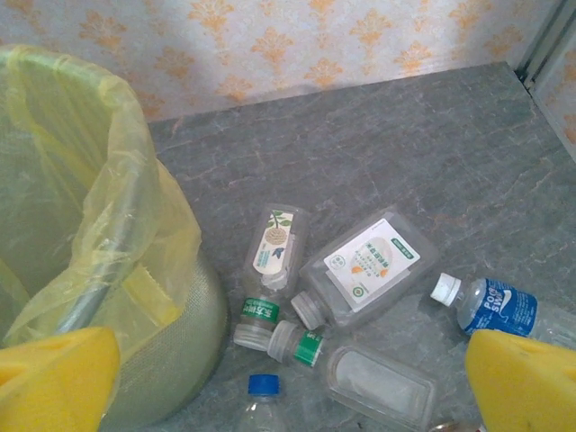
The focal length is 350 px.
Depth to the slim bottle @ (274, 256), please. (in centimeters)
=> 38.6 cm
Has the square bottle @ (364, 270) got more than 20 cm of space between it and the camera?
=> Yes
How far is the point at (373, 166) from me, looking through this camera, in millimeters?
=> 501 mm
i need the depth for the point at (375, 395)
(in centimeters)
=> 33.1 cm
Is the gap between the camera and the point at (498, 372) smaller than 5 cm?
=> No
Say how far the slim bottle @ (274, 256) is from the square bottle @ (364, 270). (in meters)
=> 0.098 m
